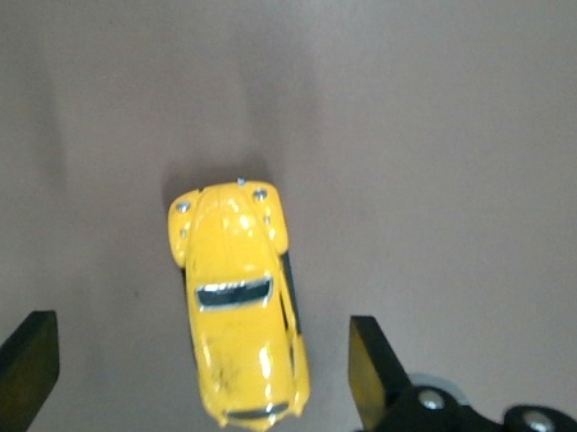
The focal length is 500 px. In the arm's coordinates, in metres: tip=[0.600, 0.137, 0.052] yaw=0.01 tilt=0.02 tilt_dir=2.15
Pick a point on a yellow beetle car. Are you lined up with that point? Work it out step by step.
Yellow beetle car: at (227, 228)
Spot straight below the gripper: (211, 301)
Offset right in the image ≈ 0.006 m
Offset up in the image ≈ 0.025 m
Image right, in the arm's axes = (cos(yaw), sin(yaw)) = (cos(0.01), sin(0.01)) = (1.000, 0.010)
Image up, in the arm's axes = (-sin(yaw), cos(yaw)) = (-0.010, 1.000)
Move = offset right × image right + offset up × image up = 0.006 × (1.000, 0.010) + 0.025 × (-0.010, 1.000) = (0.006, 0.025) m
Target = tip + move = (0.600, 0.137) + (0.006, 0.025) = (0.606, 0.162) m
Length of the move = √(0.006² + 0.025²) = 0.026 m
Lined up (within 0.02 m)? 0.026 ≥ 0.02, so no
